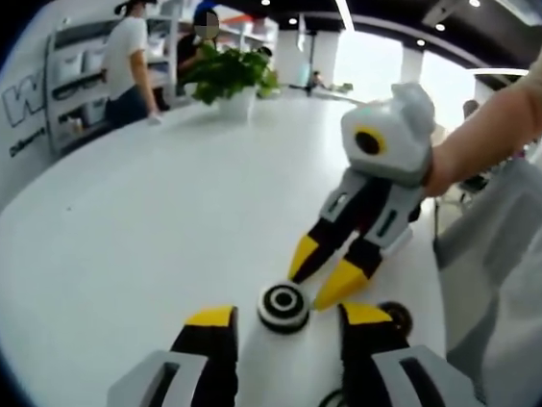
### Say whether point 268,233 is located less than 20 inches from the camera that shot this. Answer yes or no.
Yes

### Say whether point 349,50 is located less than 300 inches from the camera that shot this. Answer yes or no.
Yes

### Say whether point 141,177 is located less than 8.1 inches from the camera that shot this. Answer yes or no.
No

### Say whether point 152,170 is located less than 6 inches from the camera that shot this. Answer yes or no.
No

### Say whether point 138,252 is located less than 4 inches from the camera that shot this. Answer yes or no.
No

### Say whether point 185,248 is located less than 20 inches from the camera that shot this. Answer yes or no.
Yes

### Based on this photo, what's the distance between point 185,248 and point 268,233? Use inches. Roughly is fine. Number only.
4

